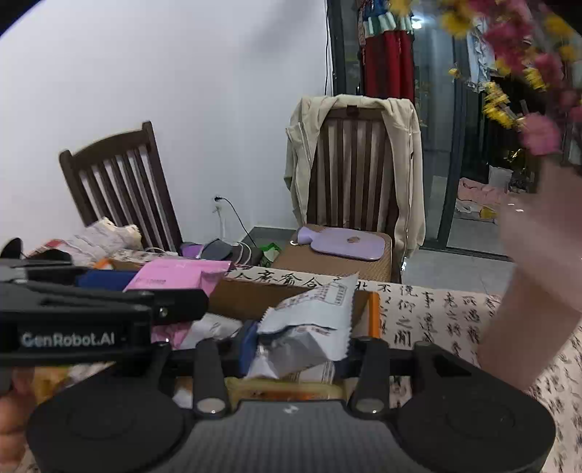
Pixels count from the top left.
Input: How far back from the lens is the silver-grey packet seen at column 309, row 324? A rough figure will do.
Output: 5 inches
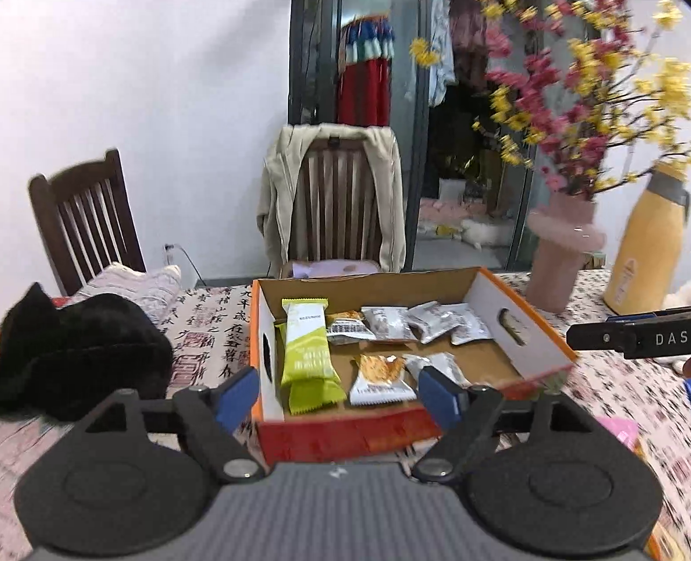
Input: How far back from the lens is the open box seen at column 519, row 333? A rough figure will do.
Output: 15 inches
